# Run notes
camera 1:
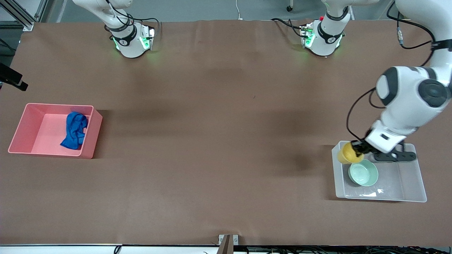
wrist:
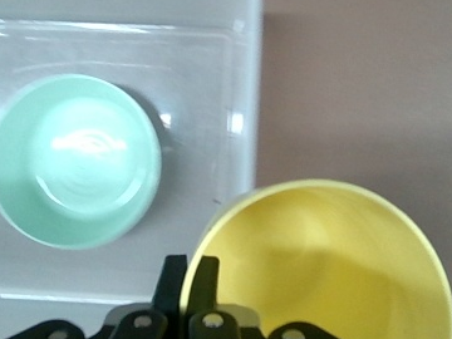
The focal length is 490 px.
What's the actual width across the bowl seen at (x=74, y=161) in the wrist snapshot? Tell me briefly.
Looks like 13 cm.

